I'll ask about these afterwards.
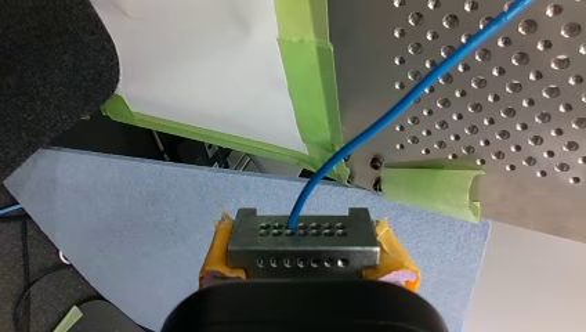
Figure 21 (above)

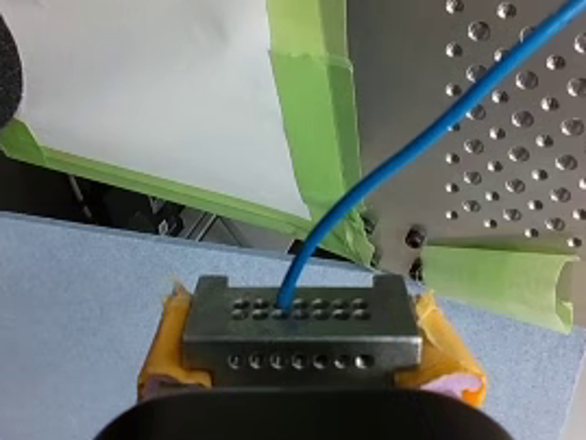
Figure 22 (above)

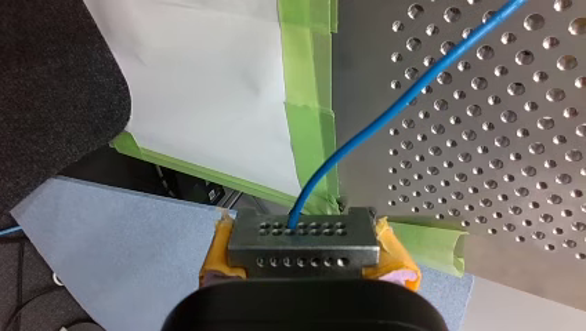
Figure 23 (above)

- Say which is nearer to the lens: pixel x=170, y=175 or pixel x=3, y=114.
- The closer one is pixel x=3, y=114.
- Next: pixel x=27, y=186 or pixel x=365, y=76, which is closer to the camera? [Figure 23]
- Looks like pixel x=365, y=76.
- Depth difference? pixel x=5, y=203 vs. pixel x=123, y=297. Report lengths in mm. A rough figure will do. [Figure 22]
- By about 279 mm.
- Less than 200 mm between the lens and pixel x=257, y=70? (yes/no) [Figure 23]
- No
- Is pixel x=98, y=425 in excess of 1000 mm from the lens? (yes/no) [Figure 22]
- No
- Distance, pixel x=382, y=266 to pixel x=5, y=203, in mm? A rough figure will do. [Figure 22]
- Around 556 mm, point to point.
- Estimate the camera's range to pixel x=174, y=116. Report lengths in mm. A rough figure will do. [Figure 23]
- About 442 mm.
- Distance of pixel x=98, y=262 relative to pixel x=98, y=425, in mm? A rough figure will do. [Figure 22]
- It comes to 279 mm.
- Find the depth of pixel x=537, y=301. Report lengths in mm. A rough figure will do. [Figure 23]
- Roughly 373 mm from the viewpoint.
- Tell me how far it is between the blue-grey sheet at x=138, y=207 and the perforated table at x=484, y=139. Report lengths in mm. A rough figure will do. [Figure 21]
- About 419 mm.
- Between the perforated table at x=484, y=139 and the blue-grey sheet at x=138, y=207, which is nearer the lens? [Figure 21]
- The perforated table is closest.
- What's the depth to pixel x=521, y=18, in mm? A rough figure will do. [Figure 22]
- That's 251 mm.
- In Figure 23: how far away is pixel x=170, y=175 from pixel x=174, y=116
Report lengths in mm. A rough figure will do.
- approx 513 mm
